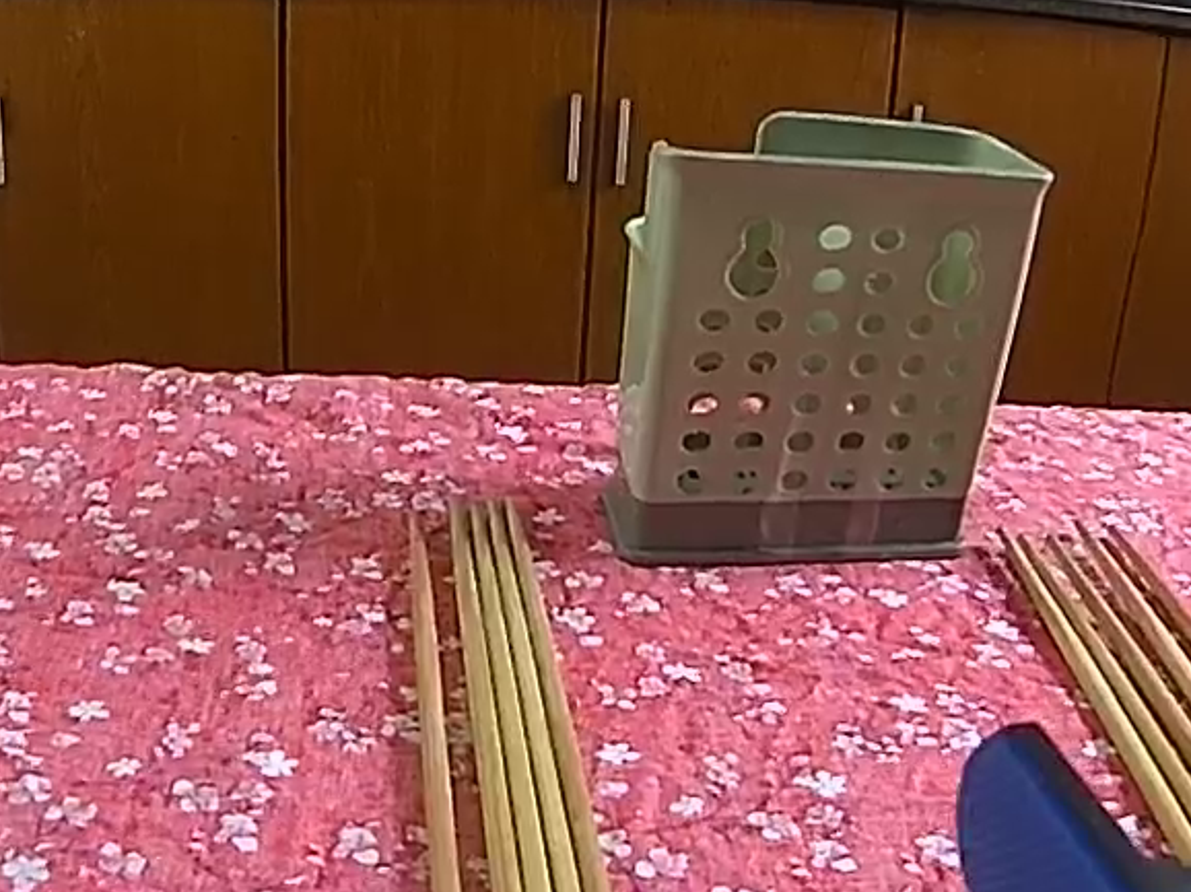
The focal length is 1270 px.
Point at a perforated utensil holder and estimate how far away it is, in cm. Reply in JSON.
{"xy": [829, 283], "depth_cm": 38.9}
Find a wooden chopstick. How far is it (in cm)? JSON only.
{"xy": [427, 672], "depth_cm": 36.3}
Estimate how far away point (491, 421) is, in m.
0.527
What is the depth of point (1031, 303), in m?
1.627
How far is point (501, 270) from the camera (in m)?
1.584
